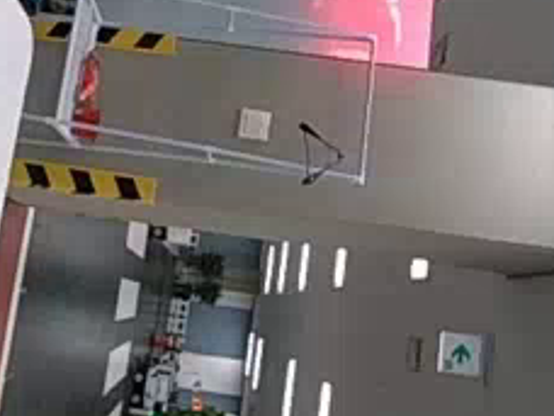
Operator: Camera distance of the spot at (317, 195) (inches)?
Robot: Maybe 85.5 in.
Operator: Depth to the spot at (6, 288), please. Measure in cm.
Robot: Its depth is about 260.8 cm.
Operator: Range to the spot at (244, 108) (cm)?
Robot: Its depth is about 219.7 cm.
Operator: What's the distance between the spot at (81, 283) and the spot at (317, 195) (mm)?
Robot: Somewhere around 2921 mm.
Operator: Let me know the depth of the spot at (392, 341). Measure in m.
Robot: I'd say 4.620 m.
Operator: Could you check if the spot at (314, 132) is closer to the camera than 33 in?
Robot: No
